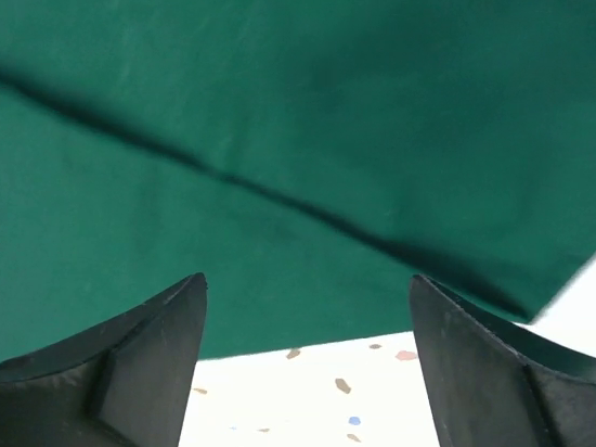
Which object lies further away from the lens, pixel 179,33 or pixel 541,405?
pixel 179,33

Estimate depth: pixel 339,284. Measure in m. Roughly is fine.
0.25 m

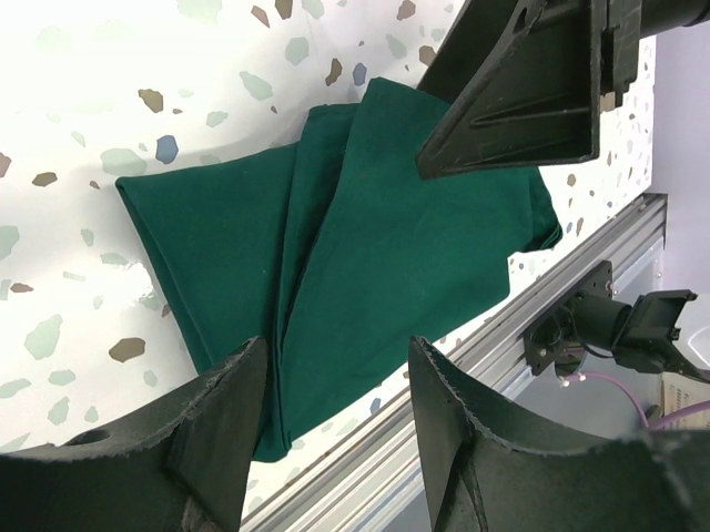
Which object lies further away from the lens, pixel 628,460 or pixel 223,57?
pixel 223,57

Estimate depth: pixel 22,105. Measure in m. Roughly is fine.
0.20 m

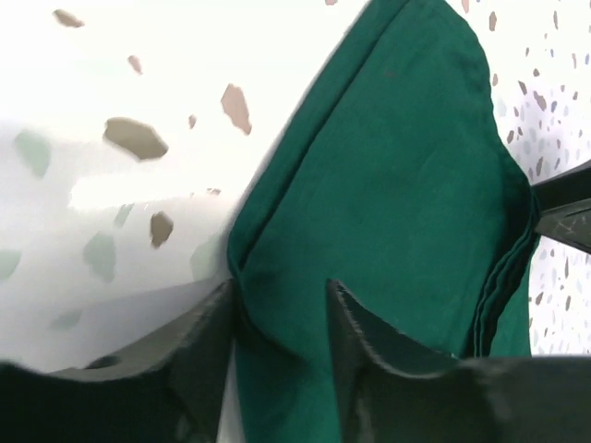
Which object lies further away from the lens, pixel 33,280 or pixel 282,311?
pixel 282,311

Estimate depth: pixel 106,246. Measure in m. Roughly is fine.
0.12 m

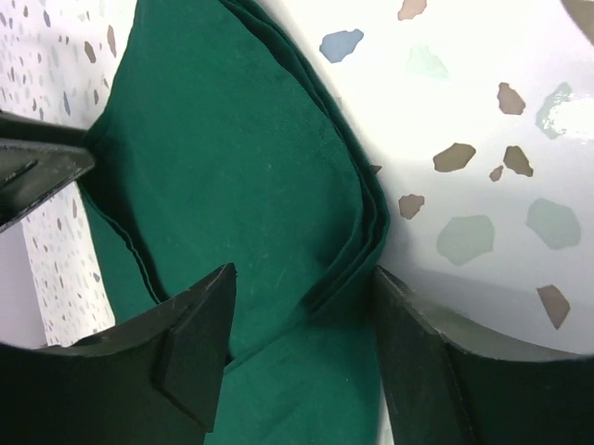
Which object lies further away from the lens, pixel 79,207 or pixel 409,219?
pixel 79,207

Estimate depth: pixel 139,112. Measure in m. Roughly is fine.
0.24 m

